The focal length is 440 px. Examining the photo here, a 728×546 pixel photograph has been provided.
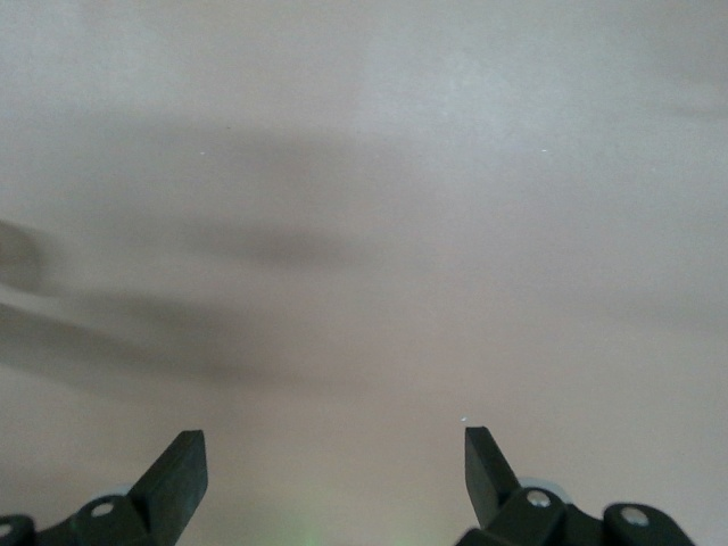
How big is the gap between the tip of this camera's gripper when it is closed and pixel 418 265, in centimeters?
33.9

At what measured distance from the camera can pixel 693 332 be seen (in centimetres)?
50.1

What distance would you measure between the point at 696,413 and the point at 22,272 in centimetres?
82.8

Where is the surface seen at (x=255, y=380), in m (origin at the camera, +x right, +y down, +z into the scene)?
(-0.139, 0.132, 0.547)

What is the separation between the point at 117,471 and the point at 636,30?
803 millimetres

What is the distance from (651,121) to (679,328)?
0.779 ft

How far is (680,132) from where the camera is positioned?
431 mm

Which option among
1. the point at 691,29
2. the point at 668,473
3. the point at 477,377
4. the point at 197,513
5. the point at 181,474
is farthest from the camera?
the point at 197,513

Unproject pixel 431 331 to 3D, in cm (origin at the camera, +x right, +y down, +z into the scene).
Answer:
(7.6, 6.6, 51.4)

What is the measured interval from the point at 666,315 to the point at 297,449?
478mm

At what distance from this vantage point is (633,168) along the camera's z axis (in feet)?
1.46

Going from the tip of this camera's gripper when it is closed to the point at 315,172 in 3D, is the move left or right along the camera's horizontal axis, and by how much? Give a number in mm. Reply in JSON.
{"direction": "left", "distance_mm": 43}

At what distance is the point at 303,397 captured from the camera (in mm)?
553

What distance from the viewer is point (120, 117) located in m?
0.45

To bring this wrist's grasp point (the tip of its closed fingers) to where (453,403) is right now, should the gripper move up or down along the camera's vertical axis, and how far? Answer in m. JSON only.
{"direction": "down", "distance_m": 0.100}

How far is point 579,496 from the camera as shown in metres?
0.59

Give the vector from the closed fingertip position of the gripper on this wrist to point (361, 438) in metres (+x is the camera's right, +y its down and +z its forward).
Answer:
(0.003, 0.153, 0.406)

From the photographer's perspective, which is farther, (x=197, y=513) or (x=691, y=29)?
(x=197, y=513)

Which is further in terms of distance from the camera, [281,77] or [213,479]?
[213,479]

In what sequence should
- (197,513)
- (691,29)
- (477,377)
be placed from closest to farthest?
1. (691,29)
2. (477,377)
3. (197,513)

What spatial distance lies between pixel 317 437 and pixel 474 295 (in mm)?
275

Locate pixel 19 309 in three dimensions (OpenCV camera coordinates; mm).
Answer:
(-419, 43, 526)

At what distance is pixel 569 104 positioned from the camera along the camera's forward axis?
1.400 feet

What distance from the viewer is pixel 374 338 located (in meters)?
0.52

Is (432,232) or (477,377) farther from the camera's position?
(477,377)

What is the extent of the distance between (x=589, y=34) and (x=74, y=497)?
857 millimetres

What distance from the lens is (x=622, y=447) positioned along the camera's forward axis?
55.8 cm
